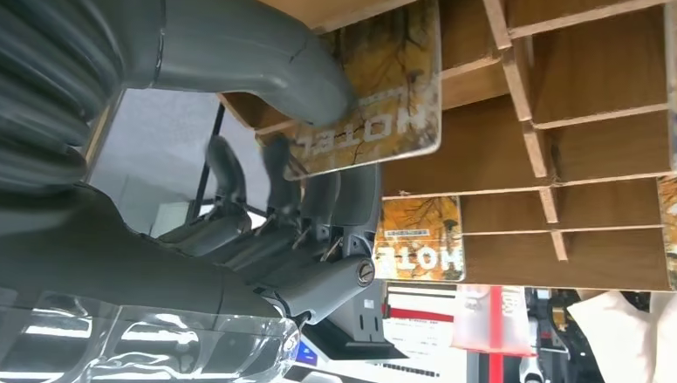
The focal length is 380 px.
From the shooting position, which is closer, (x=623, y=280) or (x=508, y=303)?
(x=623, y=280)

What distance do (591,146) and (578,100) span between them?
0.078 ft

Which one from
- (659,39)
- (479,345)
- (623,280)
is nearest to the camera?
(659,39)

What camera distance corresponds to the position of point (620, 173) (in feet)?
0.39

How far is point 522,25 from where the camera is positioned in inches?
3.92

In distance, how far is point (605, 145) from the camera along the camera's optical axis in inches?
4.91

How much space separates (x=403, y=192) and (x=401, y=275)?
0.04m

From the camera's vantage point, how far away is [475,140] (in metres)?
0.15

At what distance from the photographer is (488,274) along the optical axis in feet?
0.58

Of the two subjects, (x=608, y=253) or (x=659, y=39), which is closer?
(x=659, y=39)

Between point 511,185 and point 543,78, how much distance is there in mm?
38

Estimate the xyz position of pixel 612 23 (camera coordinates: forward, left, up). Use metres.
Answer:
(0.114, -0.085, 0.052)

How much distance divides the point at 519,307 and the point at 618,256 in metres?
0.28

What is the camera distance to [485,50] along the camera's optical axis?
0.11 metres

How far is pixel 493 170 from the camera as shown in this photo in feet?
0.46

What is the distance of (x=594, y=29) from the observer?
0.382 ft

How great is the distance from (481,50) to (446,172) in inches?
2.08

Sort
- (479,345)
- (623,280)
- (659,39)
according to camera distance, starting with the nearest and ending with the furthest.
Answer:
(659,39)
(623,280)
(479,345)

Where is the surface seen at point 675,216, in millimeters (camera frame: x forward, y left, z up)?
(125, -114, -9)

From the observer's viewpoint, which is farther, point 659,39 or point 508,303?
point 508,303

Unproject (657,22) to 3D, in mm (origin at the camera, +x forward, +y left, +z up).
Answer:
(107, -93, 49)

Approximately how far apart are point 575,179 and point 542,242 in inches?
2.03

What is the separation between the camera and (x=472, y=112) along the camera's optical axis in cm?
15.3
